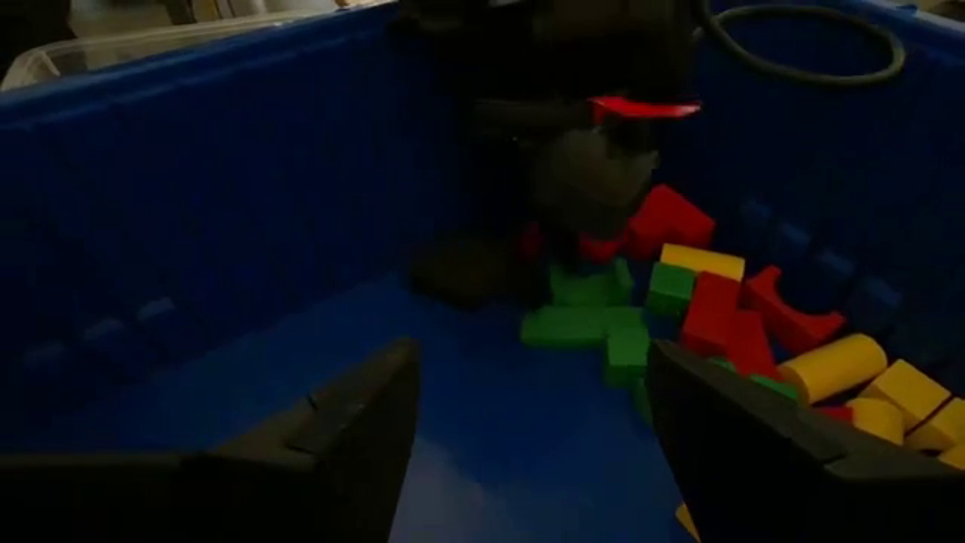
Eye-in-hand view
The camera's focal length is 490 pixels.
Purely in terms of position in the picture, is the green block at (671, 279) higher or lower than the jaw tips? higher
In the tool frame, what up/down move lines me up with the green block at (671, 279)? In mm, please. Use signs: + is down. 76
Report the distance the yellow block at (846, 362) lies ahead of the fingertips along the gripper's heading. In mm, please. 175
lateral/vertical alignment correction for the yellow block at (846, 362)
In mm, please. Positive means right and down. 220, 107
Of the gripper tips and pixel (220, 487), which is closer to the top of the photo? the gripper tips
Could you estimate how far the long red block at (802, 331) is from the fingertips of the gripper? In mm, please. 302
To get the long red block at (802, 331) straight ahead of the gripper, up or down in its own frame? down
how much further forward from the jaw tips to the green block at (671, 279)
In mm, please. 243
